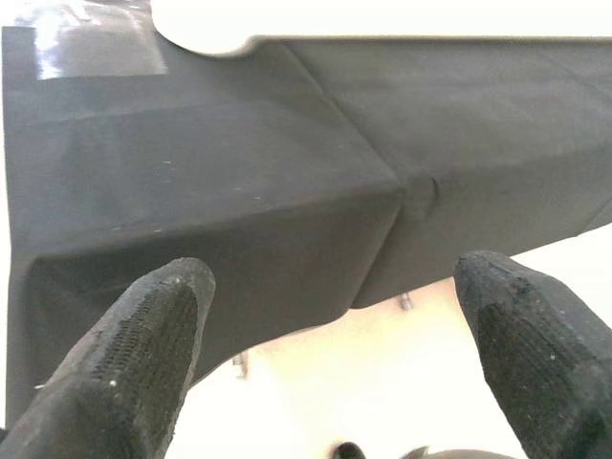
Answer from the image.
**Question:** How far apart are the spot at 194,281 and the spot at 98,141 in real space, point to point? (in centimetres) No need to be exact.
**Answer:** 18 centimetres

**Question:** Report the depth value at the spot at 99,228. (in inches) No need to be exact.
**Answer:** 7 inches

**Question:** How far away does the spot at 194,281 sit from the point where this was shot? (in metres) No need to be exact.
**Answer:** 0.09 metres

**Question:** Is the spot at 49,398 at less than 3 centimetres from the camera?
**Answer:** no

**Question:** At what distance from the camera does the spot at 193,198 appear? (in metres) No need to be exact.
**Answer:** 0.21 metres

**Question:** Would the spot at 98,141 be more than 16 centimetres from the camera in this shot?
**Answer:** yes

